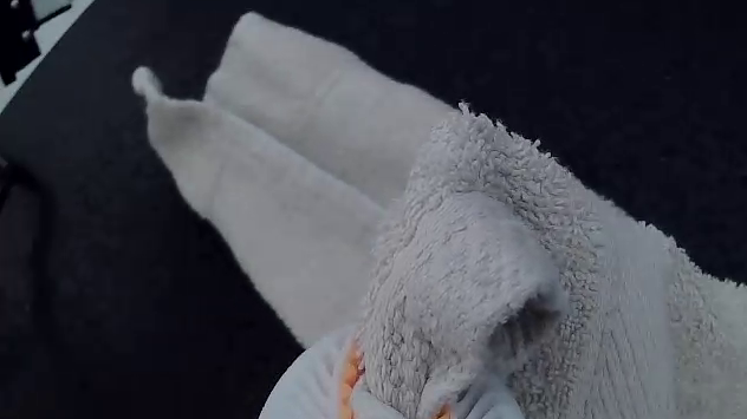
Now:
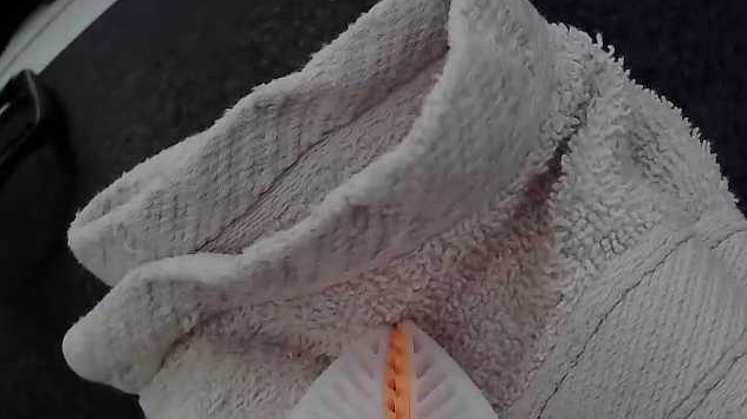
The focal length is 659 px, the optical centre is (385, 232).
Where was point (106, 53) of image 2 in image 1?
[37, 115]
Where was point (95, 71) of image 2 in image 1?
[32, 128]
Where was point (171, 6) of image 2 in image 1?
[77, 73]
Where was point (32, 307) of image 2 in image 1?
[48, 263]
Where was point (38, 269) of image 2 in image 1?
[43, 243]
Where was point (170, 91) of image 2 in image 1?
[103, 118]
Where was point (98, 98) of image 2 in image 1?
[46, 141]
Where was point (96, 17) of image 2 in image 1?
[8, 98]
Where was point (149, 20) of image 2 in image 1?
[63, 86]
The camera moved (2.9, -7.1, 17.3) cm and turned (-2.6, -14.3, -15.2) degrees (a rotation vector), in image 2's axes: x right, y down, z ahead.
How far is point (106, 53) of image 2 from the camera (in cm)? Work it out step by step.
In image 1: (37, 115)
Lens distortion: too large to triangulate
Depth by eye ~ 32.4 cm
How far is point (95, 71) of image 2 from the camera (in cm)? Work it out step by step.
In image 1: (32, 128)
Lens distortion: too large to triangulate
Depth by eye ~ 32.0 cm
